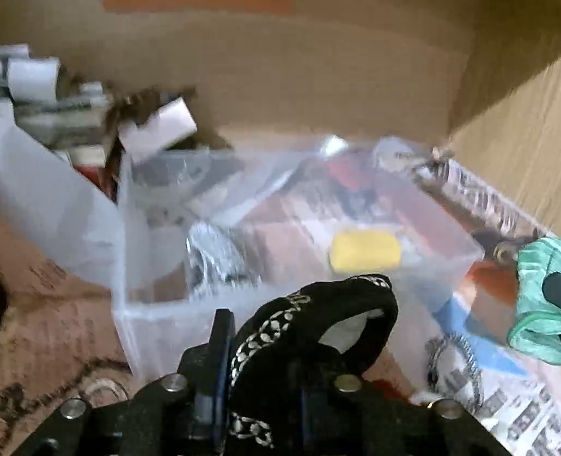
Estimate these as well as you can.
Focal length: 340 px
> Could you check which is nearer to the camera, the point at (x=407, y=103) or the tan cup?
I can't find the tan cup in this picture.
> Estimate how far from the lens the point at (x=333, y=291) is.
10.7 centimetres
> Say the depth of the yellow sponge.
27.6 centimetres
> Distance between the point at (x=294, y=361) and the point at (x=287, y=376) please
0.5 centimetres
